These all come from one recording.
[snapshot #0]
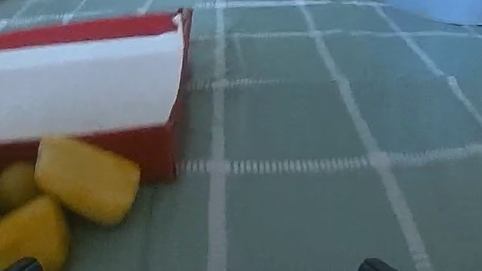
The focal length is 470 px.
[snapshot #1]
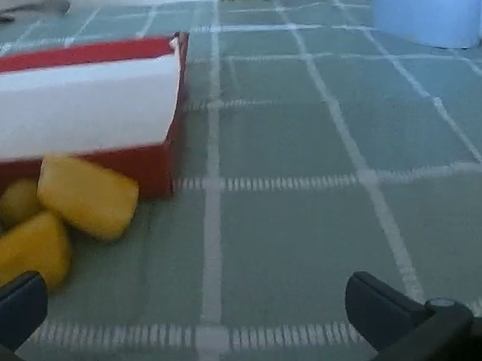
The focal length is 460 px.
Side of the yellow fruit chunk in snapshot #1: left.
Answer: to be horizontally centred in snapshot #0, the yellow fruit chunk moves right.
